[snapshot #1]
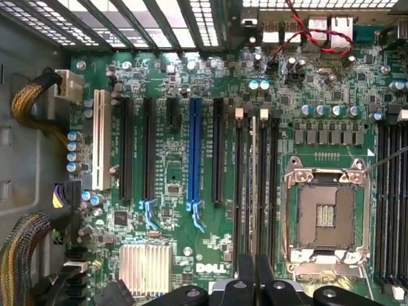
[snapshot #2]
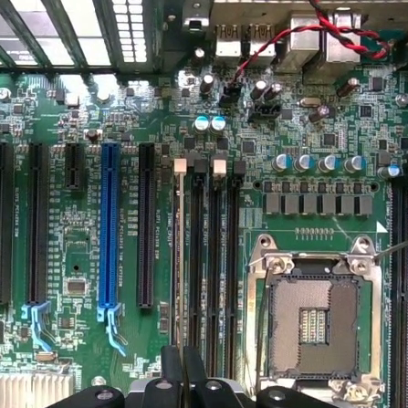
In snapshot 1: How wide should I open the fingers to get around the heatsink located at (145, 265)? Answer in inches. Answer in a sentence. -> I'd say 1.8 in.
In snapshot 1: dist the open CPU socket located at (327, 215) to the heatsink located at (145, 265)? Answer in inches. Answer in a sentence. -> My estimate is 6.6 in.
